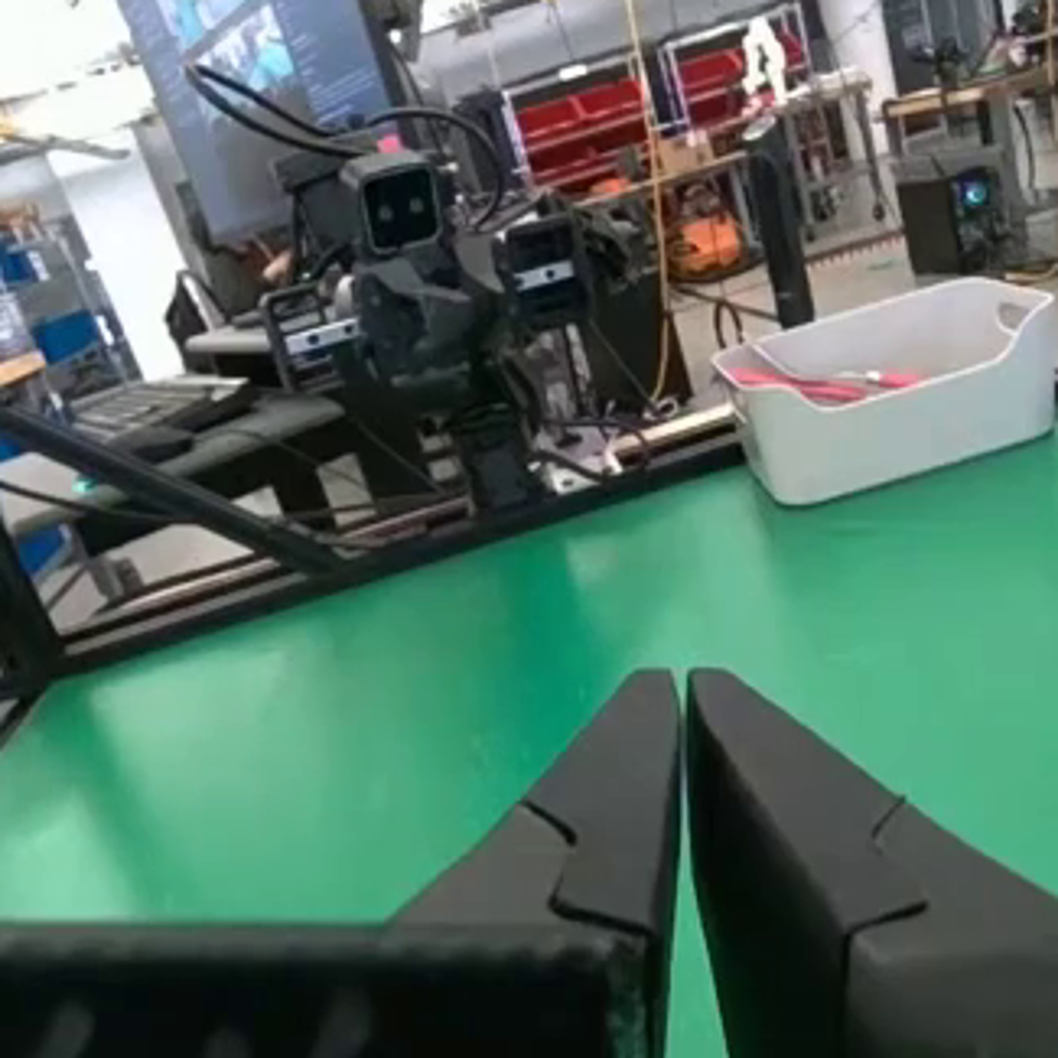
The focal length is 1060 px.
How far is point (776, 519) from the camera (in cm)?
65.5
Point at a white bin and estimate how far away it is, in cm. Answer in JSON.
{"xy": [968, 333], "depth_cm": 74.4}
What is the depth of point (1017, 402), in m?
0.636
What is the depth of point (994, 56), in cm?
438.5
